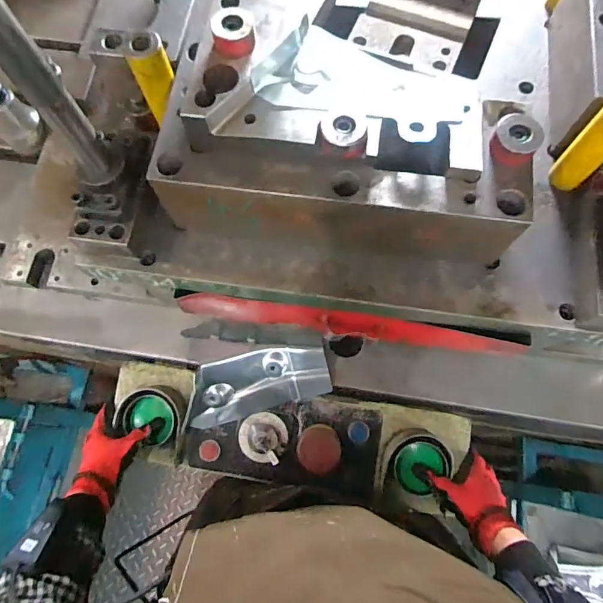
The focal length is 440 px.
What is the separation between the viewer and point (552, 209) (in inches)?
20.70

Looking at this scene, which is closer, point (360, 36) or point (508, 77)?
point (508, 77)

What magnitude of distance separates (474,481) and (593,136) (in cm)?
41.0

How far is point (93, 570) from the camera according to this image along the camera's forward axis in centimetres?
46.3

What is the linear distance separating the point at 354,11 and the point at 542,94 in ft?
1.097

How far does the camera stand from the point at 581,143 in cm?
47.7

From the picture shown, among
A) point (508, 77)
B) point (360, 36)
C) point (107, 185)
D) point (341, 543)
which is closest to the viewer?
point (341, 543)

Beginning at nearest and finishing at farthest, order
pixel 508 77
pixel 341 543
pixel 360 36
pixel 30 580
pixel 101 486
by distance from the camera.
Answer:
pixel 341 543 → pixel 30 580 → pixel 101 486 → pixel 508 77 → pixel 360 36

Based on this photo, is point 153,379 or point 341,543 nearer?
point 341,543

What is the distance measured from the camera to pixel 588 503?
0.763 m

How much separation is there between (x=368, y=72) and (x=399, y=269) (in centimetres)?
21.6

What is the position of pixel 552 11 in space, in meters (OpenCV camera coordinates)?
(0.344, -0.396, 0.605)

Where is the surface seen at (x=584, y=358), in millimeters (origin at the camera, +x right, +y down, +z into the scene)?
(387, 79, 606)

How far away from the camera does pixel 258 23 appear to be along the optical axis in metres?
0.426

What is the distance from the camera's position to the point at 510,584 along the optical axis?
41.4 centimetres

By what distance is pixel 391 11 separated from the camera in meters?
0.708

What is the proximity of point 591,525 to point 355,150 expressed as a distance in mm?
967

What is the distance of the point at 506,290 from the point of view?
507 millimetres

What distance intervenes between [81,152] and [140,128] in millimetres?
117

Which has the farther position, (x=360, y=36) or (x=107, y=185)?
(x=360, y=36)

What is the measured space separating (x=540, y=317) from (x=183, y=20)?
1.758ft

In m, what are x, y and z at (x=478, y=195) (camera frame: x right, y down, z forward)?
(0.171, -0.102, 0.427)

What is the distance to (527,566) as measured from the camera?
17.60 inches
